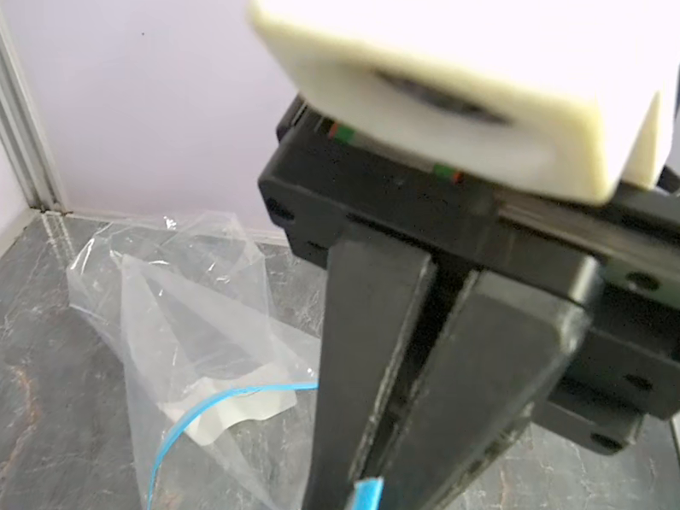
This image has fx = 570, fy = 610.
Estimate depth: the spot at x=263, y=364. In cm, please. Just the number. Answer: 54.3
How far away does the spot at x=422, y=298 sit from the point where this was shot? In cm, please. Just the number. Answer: 12.3
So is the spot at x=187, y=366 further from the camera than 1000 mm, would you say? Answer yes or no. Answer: No.
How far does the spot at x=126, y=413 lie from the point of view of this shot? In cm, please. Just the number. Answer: 50.0
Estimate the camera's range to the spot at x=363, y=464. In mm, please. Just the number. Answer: 120
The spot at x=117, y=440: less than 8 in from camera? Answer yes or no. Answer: No.
